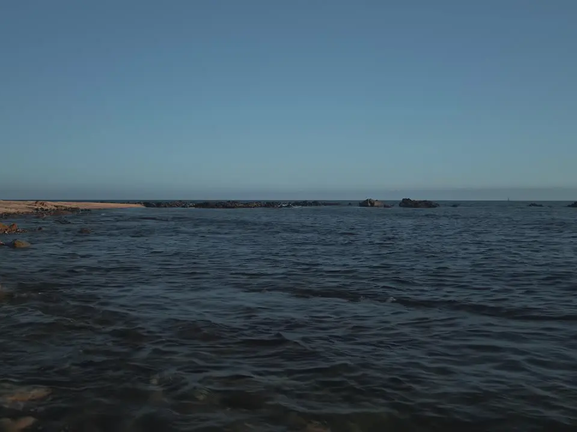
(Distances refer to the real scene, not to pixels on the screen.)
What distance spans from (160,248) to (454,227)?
31667mm

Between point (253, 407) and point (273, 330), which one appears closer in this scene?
point (253, 407)

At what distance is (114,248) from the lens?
83.1ft

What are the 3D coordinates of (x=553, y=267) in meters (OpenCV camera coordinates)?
(10.69, 2.08, 19.27)

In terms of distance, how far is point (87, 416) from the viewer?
5.67m

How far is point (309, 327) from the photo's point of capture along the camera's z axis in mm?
9909

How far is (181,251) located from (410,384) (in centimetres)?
1920

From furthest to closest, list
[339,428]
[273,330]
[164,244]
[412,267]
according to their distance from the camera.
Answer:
[164,244] → [412,267] → [273,330] → [339,428]

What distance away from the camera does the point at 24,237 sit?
98.0ft

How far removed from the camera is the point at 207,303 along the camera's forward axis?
39.4 ft

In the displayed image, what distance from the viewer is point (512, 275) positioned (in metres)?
17.1

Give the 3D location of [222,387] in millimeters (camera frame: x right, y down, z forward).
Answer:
(-931, 2424, 6638)

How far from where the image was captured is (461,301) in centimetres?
1261

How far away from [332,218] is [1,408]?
67.8 m

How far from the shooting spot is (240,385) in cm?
672

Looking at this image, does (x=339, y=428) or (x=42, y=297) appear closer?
(x=339, y=428)

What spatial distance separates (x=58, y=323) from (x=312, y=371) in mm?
5686

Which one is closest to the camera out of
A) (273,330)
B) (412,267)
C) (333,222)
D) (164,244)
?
(273,330)

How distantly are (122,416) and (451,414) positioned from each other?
410 centimetres

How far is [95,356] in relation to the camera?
780 cm

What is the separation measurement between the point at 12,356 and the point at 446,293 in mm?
10925

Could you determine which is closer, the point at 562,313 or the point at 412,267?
the point at 562,313

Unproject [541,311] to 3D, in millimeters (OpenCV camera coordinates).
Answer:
(6125, 2322, 11535)
